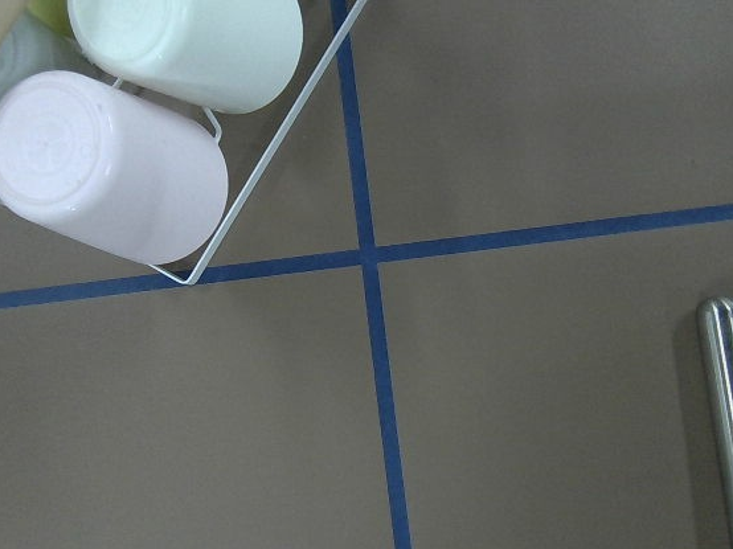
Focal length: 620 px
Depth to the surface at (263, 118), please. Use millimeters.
About 386 mm.

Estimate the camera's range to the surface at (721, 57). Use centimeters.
About 38.5 cm.

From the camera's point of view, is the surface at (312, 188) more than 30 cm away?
Yes.

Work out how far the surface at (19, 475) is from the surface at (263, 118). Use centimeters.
About 26.8 cm.

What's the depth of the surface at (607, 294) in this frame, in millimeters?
About 375 mm.

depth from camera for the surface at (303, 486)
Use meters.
About 0.369 m.

